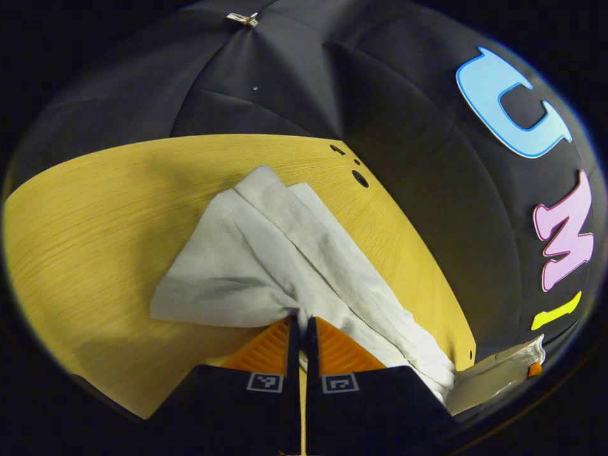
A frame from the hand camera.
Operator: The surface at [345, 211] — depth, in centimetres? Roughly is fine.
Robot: I'd say 30 cm.
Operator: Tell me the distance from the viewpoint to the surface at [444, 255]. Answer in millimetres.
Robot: Somewhere near 506 mm.
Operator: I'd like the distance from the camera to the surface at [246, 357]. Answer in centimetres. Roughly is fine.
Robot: It's about 8 cm away.
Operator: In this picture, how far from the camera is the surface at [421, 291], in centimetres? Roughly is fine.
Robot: It's 35 cm away.
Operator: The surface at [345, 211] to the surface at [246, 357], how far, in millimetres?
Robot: It's about 264 mm.
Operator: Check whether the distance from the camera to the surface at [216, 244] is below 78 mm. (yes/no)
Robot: no
